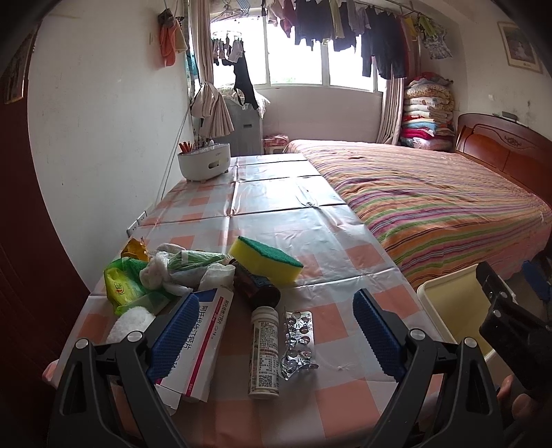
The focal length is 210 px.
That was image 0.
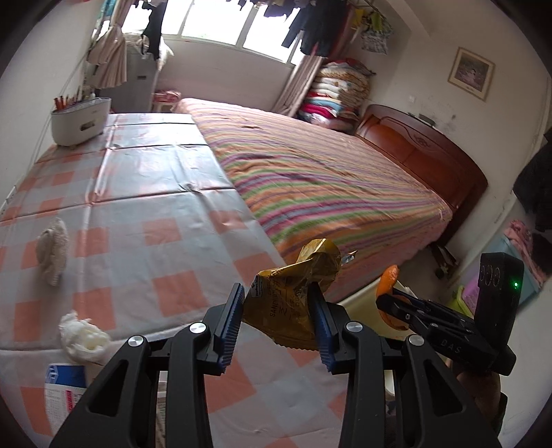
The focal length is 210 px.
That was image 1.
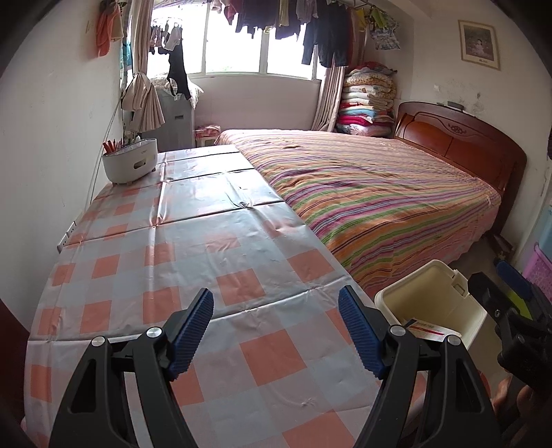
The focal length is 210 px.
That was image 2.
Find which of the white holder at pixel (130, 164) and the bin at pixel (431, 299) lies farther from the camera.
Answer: The white holder
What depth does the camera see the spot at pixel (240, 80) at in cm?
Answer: 210.6cm
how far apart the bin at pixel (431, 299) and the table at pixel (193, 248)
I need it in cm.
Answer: 48.2cm
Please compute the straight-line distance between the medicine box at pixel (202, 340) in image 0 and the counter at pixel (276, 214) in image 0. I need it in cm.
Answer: 35.8cm
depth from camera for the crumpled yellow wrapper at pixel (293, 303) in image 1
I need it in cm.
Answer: 10.3cm
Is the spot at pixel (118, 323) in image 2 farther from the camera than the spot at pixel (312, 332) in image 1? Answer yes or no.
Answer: Yes
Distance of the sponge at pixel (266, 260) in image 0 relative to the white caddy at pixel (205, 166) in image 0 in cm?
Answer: 59.4cm
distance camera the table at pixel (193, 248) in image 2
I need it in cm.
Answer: 34.0cm
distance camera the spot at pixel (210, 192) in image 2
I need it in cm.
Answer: 52.2cm
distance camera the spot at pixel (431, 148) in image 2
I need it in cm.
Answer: 165.8cm
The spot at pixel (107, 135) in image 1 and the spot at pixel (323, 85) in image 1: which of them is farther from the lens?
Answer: The spot at pixel (323, 85) in image 1
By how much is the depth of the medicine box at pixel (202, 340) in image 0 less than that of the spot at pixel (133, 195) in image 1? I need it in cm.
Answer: 13.8cm
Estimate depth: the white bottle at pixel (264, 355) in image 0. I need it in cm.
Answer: 18.0cm
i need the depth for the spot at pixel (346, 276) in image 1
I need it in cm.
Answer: 59.0cm
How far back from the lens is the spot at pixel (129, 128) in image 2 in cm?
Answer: 127.0cm
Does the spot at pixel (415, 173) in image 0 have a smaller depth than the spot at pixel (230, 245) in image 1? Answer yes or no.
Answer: No
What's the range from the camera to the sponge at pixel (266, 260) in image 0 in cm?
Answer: 24.8cm
